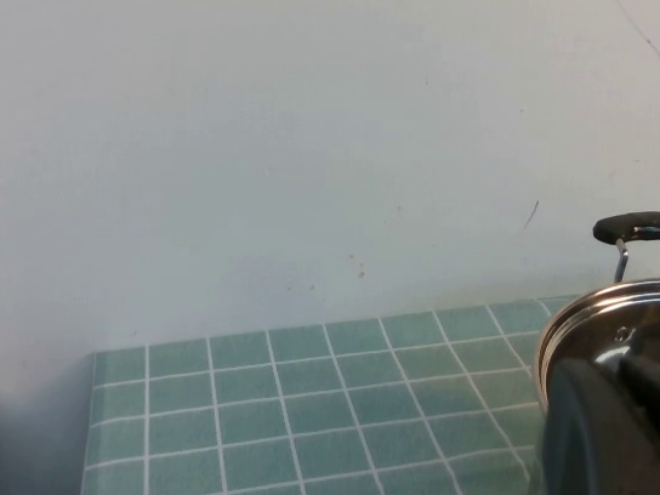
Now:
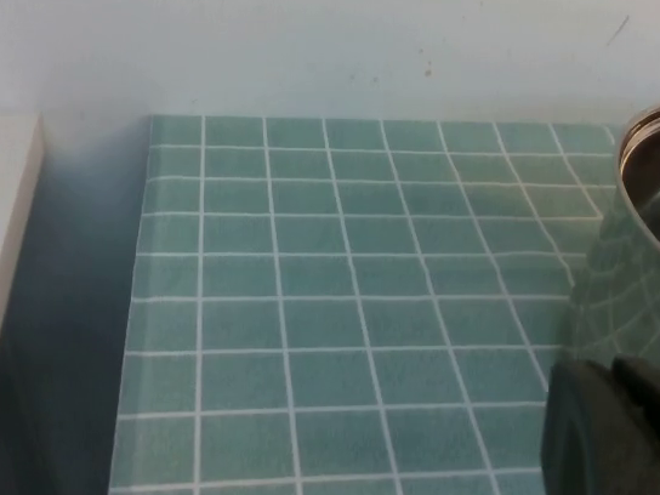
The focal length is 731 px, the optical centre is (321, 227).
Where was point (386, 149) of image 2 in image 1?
[331, 355]
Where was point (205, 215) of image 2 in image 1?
[150, 458]
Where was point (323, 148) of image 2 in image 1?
[268, 363]
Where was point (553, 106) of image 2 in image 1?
[487, 288]
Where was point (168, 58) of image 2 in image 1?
[106, 297]
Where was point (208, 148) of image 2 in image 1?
[152, 380]
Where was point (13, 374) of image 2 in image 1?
out of view
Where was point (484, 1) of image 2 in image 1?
[401, 206]
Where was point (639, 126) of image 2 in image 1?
[553, 330]
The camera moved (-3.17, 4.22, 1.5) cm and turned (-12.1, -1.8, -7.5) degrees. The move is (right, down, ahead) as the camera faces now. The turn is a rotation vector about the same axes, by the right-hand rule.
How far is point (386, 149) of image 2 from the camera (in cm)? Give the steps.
In image 1: (331, 355)
Lens distortion: small
Without the rotation = (331, 355) rotated by (12.1, 1.8, 7.5) degrees = (347, 201)
Disparity in y = 201 - 149 = 52 px
Pixels from centre = 201 - 227 = -26 px
Depth = (focal length * move down - pixels from centre * move ahead) / disparity = (731 * 4.22 - (-26) * 1.5) / 52 = (3084.82 - (-39)) / 52 = 3123.82 / 52 = 60.1 cm
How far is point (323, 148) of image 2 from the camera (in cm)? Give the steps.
In image 1: (268, 363)
Lens distortion: small
Without the rotation = (268, 363) rotated by (12.1, 1.8, 7.5) degrees = (285, 201)
Disparity in y = 201 - 148 = 53 px
Pixels from centre = 201 - 227 = -26 px
Depth = (focal length * move down - pixels from centre * move ahead) / disparity = (731 * 4.22 - (-26) * 1.5) / 53 = (3084.82 - (-39)) / 53 = 3123.82 / 53 = 58.9 cm
